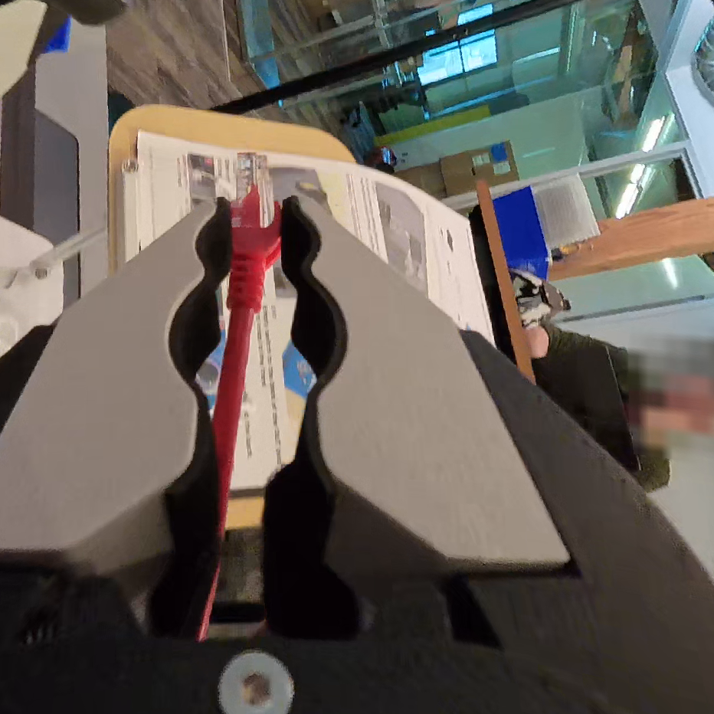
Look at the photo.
**Question:** Work out which of the spot at pixel <454, 597> and the spot at pixel <270, 25> is closer to the camera.
**Answer:** spot at pixel <454, 597>

**Question:** Answer this for the image: the spot at pixel <354, 257> closer to the camera than the spot at pixel <631, 296>? True or false?
**Answer:** true

**Question:** Let me know the depth of the spot at pixel <294, 679>. (Unit: centimetres) Just the number.
**Answer:** 5.5

**Question:** How much distance separates the camera from the spot at pixel <197, 145> in centimetres? Just the number.
**Answer:** 49.0

**Question:** Could you estimate how far the spot at pixel <251, 463> is from the camera in centimetres? Just the number.
**Answer:** 45.7

